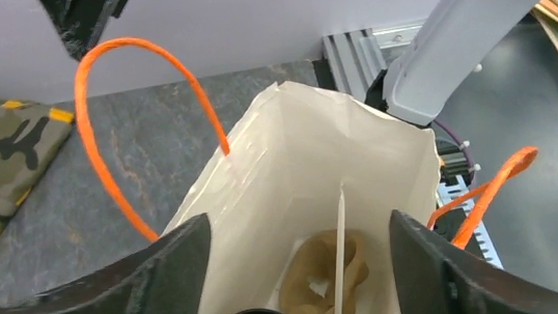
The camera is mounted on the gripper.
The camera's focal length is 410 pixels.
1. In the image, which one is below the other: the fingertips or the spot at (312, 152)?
the fingertips
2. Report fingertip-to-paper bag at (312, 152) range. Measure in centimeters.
18.5 cm
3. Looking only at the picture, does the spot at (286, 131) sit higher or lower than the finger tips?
higher
